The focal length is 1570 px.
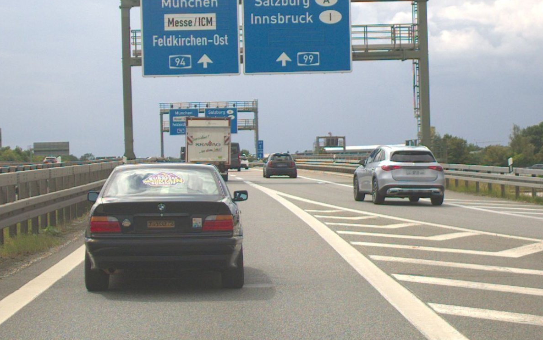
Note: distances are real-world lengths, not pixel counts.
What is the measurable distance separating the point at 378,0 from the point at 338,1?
6.64ft

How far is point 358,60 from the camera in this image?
7653 centimetres

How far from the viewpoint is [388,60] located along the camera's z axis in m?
77.1

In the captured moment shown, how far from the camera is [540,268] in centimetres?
1990

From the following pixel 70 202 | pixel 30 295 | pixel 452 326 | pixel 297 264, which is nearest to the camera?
pixel 452 326

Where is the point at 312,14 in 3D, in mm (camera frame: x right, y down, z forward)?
(2014, -7499, 76442)

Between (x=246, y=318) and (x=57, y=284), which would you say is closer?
(x=246, y=318)

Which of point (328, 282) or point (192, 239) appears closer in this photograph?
point (192, 239)

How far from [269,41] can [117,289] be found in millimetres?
60824

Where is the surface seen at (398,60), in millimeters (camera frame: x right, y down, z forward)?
(6220, -5349, 77081)

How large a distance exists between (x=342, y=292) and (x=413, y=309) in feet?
5.83

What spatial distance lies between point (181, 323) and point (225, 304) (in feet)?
4.74

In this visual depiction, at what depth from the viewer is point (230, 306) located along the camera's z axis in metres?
15.3

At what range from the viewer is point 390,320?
13953 mm

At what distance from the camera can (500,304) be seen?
1514cm

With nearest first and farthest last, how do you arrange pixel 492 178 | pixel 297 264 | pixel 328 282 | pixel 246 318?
1. pixel 246 318
2. pixel 328 282
3. pixel 297 264
4. pixel 492 178

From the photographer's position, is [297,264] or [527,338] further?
[297,264]

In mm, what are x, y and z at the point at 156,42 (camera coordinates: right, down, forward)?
(-5583, -6117, 76015)

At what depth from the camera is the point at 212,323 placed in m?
13.7

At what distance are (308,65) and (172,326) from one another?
207 ft

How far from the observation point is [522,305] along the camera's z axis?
49.6 feet

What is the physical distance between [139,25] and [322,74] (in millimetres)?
9163

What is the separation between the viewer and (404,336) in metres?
12.7
